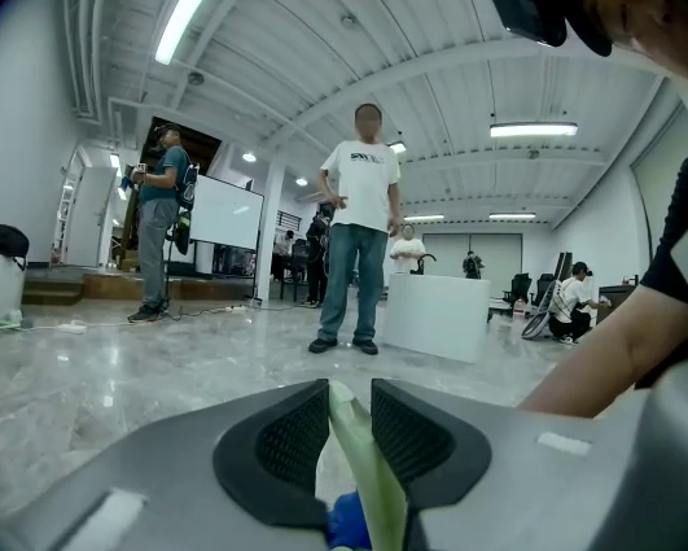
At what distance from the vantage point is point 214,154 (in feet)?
9.52

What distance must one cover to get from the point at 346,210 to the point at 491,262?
4.91m

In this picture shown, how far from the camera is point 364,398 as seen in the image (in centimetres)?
70.0

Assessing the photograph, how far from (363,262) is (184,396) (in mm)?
1149

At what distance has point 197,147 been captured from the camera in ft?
8.49

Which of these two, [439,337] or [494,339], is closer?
[439,337]

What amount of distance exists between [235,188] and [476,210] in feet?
16.93

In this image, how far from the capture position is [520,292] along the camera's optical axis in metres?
3.79

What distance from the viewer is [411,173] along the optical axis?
335.2cm

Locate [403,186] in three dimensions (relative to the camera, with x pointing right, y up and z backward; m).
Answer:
(1.368, 2.088, -4.222)

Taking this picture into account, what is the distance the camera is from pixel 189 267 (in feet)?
9.47

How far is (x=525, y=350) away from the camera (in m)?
1.28

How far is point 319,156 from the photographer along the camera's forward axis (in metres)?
3.51

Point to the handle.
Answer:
(356, 463)

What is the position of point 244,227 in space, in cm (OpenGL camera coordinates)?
(-144.7, 70.9, -264.1)

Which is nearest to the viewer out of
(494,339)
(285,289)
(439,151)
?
(494,339)

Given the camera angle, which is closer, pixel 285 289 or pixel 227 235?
pixel 227 235

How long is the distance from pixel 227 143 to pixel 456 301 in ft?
13.63
